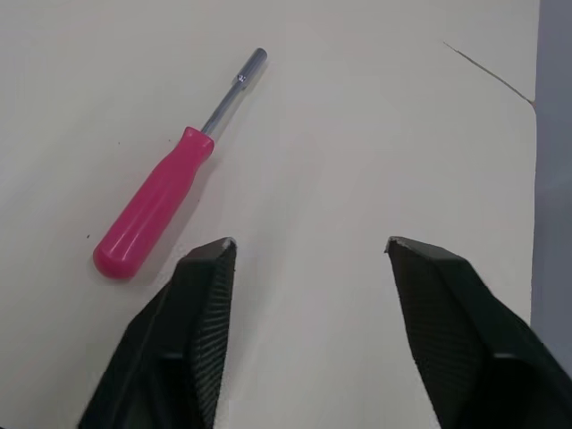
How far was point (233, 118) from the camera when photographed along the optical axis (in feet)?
0.696

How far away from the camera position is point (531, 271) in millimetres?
273

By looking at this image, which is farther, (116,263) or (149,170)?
(149,170)

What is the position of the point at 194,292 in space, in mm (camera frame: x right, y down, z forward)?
(-18, 14, 67)

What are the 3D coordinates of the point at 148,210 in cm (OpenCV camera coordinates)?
(-6.4, -0.3, 16.3)

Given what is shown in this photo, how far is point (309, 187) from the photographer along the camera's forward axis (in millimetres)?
217

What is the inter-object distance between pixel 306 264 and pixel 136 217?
0.300ft

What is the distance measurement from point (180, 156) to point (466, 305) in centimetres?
15.2

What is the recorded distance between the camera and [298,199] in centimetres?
21.0

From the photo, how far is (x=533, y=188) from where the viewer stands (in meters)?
0.313

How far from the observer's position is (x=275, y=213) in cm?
20.2

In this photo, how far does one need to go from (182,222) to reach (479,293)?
14.5 cm

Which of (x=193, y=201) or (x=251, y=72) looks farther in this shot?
(x=251, y=72)

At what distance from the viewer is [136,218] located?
0.159 meters

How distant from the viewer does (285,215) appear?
203mm

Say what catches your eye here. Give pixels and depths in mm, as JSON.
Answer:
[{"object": "pink screwdriver", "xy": [166, 206], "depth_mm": 169}]

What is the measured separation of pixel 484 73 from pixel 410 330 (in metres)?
0.354

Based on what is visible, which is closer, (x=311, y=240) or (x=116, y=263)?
(x=116, y=263)
